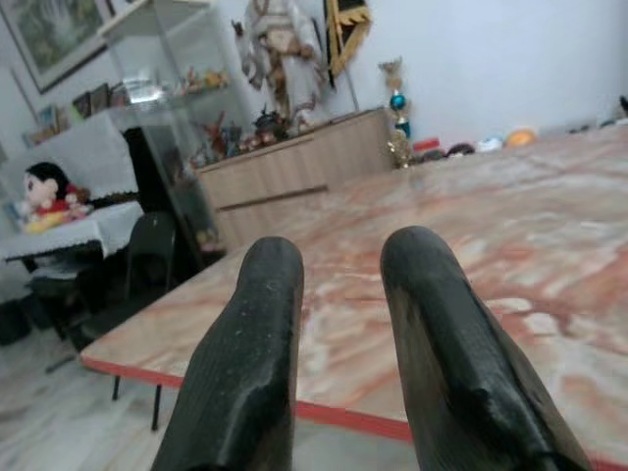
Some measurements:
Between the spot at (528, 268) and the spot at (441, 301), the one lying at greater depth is the spot at (528, 268).
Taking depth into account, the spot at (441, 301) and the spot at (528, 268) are 14.3 inches apart.
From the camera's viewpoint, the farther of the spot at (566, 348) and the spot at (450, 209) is the spot at (450, 209).
